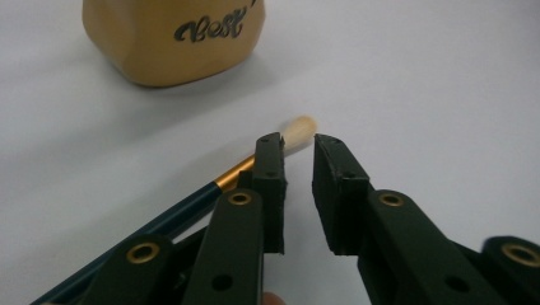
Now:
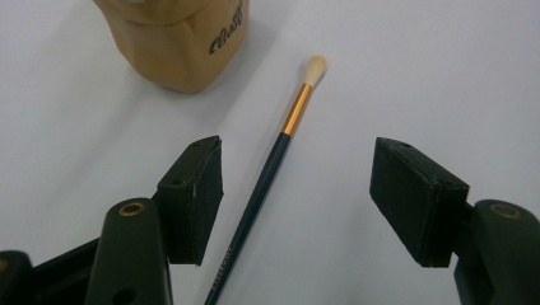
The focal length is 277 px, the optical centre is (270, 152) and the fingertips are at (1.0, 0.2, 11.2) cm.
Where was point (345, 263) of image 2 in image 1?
out of view
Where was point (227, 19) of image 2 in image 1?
[214, 11]
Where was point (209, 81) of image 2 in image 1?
[166, 83]
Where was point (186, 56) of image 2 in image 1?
[138, 19]
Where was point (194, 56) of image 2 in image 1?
[148, 25]
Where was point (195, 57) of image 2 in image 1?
[150, 28]
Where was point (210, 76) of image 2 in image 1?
[168, 74]
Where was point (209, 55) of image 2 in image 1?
[174, 40]
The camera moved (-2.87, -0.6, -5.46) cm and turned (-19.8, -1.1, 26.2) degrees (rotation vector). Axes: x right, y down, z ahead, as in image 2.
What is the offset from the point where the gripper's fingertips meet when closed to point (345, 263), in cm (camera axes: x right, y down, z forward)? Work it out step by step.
Match in image 1: out of view, so can't triangulate
Depth by eye ≈ 15.5 cm
Right of the camera = (x - centre x) · depth / focal length = (345 - 270) · 15.5 / 277 = 4.2 cm
Down from the camera = (y - centre y) · depth / focal length = (263 - 152) · 15.5 / 277 = 6.2 cm
Offset = (right, down, depth) - fingertips = (4.2, 6.2, 15.5) - (1.0, 0.2, 11.2) = (3.2, 6.0, 4.3) cm
Between the fingers? no
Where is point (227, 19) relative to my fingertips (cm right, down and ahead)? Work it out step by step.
Match in image 1: (214, 11)
Lens distortion: small
Without the rotation = (214, 11) rotated by (19.8, 1.1, -26.2) degrees = (109, -82)
Shift in x = 109 - 227 = -118 px
Pixels from centre = 109 - 270 = -161 px
Depth = (focal length · move right - pixels from centre · move ahead) / shift = (277 · (-2.87) - (-161) · (-5.46)) / (-118) = (-794.99 - 879.06) / (-118) = -1674.05 / (-118) = 14.2 cm
Right of the camera = (x - centre x) · depth / focal length = (227 - 270) · 14.2 / 277 = -2.2 cm
Down from the camera = (y - centre y) · depth / focal length = (19 - 152) · 14.2 / 277 = -6.8 cm
Offset = (right, down, depth) - fingertips = (-2.2, -6.8, 14.2) - (1.0, 0.2, 11.2) = (-3.2, -7.0, 3.0) cm
Between the fingers? no
